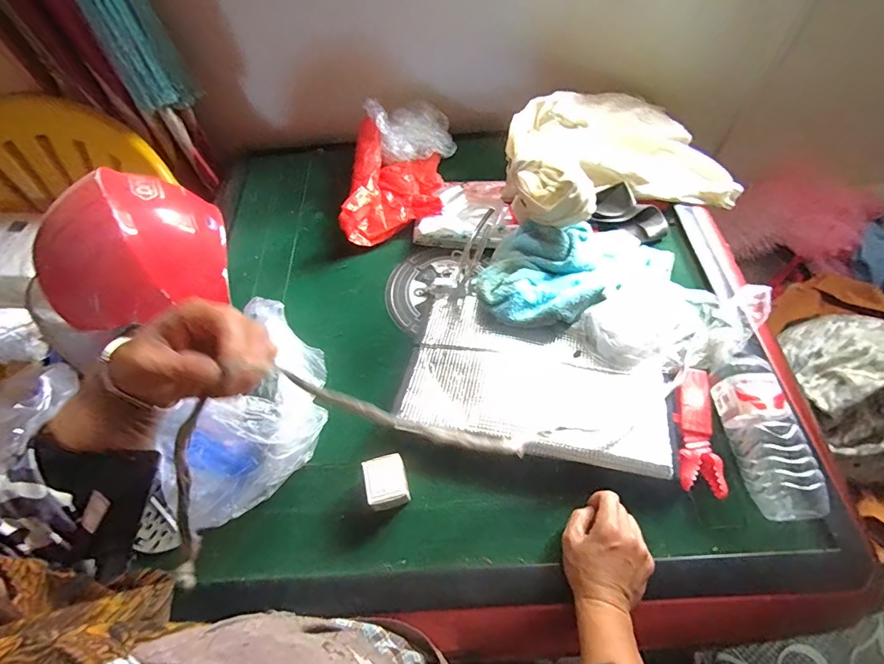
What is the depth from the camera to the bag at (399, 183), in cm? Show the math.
Edges: (367, 115), (367, 247)
True size across the view ≈ 23.3 cm
Apparent size = 247 - 115 = 132 px
Focal length ≈ 430 px
Distance = focal length × true size / apparent size = 430 × 23.3 / 132 = 75.9 cm
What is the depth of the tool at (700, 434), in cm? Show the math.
Edges: (694, 369), (717, 499)
True size across the view ≈ 15.8 cm
Apparent size = √((717 - 694)² + (499 - 369)²) = 132 px
Distance = focal length × true size / apparent size = 430 × 15.8 / 132 = 51.5 cm
